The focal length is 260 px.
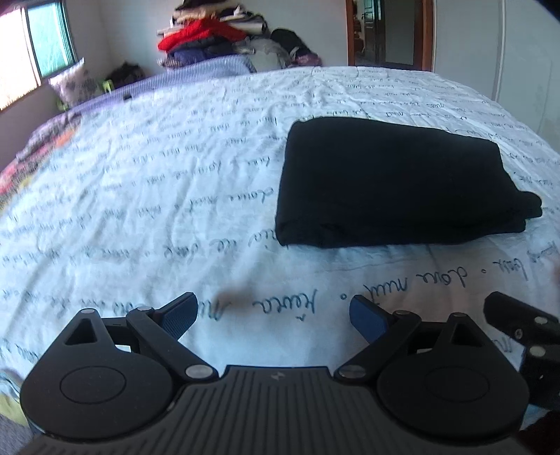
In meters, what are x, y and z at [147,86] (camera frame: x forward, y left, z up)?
(1.109, 0.689, 0.793)

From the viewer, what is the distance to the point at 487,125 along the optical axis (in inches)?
13.59

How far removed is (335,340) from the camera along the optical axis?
0.467 feet

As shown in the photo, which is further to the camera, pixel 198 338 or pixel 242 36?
pixel 242 36

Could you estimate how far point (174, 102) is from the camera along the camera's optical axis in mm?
602

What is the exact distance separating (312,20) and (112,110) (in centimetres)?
219.7

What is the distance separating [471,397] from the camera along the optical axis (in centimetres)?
4.0

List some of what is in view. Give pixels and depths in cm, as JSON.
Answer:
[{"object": "bed", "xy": [140, 210], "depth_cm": 27.2}]

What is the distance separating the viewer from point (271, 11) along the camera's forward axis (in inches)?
71.35

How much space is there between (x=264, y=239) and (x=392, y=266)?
0.338 ft

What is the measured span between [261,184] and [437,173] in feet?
0.601

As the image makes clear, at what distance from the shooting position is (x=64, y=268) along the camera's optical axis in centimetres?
21.4

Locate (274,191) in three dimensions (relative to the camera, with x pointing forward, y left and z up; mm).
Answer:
(262, 1, 43)

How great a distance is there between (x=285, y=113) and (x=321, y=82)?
239 mm

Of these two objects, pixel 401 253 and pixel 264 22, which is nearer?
pixel 401 253

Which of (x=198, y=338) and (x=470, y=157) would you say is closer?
(x=198, y=338)

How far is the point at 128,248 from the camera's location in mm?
227

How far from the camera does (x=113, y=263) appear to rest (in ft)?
0.699
